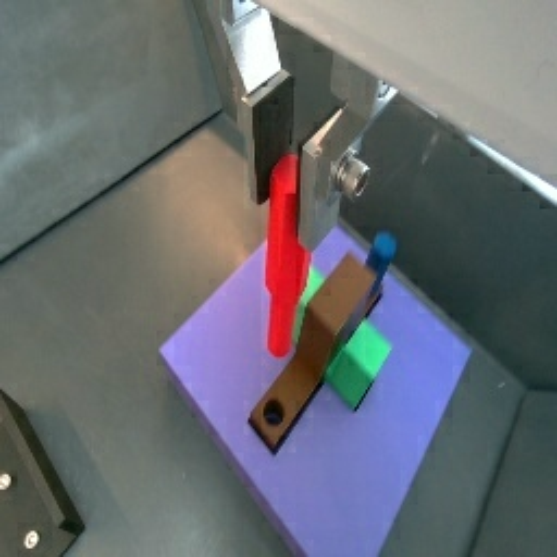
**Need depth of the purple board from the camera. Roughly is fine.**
The range from the camera to the purple board is 29 centimetres.

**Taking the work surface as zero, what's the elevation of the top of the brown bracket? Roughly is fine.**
The top of the brown bracket is 13 centimetres above the work surface.

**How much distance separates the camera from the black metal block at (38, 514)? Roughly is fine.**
The estimated depth of the black metal block at (38, 514) from the camera is 30 centimetres.

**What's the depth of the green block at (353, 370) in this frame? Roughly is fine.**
The z-distance from the camera to the green block at (353, 370) is 29 centimetres.

